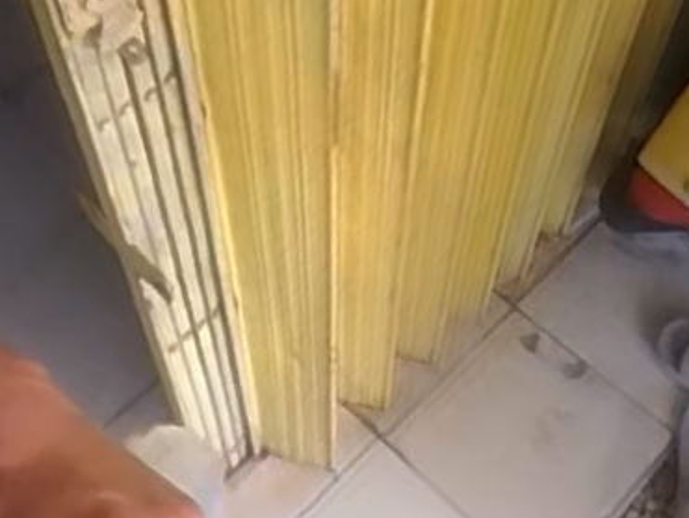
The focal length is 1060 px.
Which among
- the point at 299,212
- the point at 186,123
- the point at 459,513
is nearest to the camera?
the point at 186,123

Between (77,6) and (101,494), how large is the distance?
33.9 centimetres

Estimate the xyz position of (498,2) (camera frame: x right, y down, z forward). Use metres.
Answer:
(0.142, -0.237, 0.966)

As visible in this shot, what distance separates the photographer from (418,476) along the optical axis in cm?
139.8

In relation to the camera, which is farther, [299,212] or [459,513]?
[459,513]

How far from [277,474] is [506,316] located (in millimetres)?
386

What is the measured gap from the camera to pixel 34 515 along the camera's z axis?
0.396m

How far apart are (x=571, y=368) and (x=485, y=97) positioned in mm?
547

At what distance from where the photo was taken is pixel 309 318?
1060mm

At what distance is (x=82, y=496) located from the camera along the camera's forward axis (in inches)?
15.70

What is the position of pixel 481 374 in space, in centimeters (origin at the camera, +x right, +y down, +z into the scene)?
(18.9, 15.7, 145.9)

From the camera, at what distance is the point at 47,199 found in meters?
1.604

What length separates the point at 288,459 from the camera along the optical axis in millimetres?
1386

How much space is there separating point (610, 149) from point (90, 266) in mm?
777

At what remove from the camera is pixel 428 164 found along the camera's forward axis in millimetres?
1094

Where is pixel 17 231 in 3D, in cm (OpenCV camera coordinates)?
(-48.6, -4.3, 159.2)

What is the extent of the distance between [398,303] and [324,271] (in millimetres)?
309

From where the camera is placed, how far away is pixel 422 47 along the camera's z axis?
82.0 cm

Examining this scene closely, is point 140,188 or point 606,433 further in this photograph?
point 606,433

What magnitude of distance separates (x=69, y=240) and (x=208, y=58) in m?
0.902

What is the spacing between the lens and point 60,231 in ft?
5.242

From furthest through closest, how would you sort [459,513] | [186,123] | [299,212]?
[459,513] > [299,212] > [186,123]
